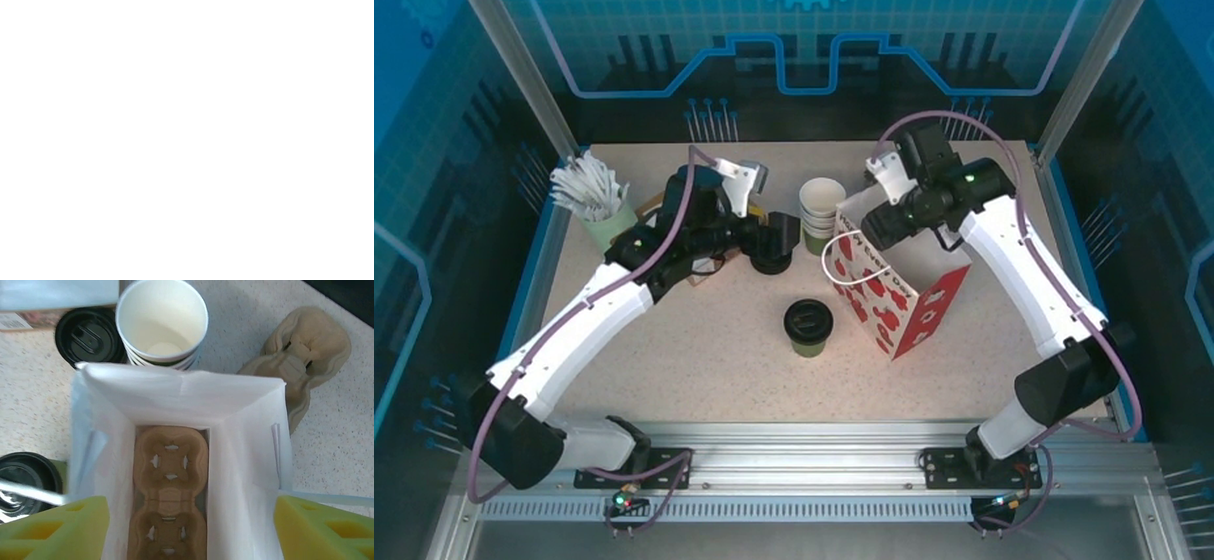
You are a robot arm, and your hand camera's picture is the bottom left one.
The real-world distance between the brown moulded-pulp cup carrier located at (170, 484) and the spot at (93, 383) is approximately 9.1in.
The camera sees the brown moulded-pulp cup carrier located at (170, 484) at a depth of 13.0in.
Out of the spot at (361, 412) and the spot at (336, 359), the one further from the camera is the spot at (361, 412).
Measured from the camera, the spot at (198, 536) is 12.2in away.
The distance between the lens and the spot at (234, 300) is 16.7in.
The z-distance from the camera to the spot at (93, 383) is 5.1in.
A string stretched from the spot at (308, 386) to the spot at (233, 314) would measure 7.9in.
